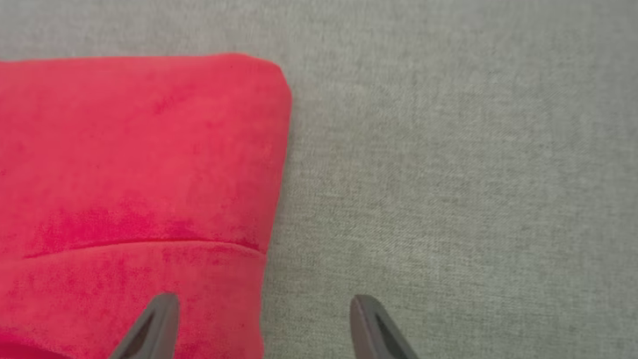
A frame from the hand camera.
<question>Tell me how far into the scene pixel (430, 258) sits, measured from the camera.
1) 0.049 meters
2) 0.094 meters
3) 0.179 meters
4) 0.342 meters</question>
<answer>3</answer>
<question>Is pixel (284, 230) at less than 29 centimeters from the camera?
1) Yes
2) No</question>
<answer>1</answer>
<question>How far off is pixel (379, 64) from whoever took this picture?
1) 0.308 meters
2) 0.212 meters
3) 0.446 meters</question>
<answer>2</answer>
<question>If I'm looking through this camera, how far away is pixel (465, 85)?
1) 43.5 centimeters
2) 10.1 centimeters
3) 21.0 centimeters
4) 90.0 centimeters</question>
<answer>3</answer>
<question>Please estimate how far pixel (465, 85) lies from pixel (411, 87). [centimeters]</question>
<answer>2.4 centimeters</answer>
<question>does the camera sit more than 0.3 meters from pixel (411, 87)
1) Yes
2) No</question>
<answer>2</answer>
